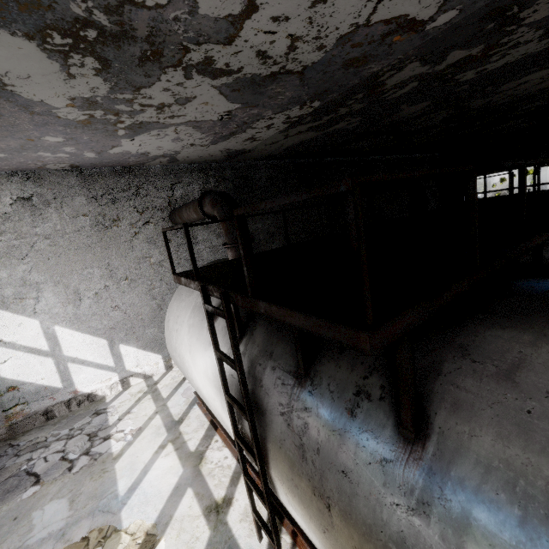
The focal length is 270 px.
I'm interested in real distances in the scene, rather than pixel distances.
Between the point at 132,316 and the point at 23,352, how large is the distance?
9.10ft

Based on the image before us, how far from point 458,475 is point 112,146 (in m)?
8.23

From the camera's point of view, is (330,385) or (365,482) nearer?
(365,482)

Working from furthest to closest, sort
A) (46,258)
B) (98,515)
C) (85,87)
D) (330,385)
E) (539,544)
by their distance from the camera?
(46,258), (98,515), (85,87), (330,385), (539,544)

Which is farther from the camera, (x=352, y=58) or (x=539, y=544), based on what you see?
(x=352, y=58)

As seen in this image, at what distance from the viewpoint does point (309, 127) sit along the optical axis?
7.82 m

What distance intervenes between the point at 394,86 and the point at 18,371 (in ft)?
38.8

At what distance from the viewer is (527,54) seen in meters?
5.50

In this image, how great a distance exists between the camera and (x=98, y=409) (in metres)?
8.09

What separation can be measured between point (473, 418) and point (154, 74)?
5314mm

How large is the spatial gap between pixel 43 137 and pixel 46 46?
311cm

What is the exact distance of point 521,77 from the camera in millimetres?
6770

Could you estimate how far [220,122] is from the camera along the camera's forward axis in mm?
6262

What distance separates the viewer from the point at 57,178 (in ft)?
25.1

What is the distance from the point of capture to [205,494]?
495 cm

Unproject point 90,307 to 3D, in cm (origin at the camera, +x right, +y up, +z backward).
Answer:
(-557, -100, -831)

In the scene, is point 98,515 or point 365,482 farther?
point 98,515

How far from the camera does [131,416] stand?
7.52m

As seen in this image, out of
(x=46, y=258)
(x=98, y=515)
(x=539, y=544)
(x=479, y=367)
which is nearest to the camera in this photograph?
(x=539, y=544)

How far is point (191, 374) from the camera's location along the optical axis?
5.27 metres

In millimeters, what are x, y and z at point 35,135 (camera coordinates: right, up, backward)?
(-4634, 2687, -5324)

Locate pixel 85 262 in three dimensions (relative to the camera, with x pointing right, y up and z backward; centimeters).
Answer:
(-562, 37, -816)

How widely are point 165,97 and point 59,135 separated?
260 cm
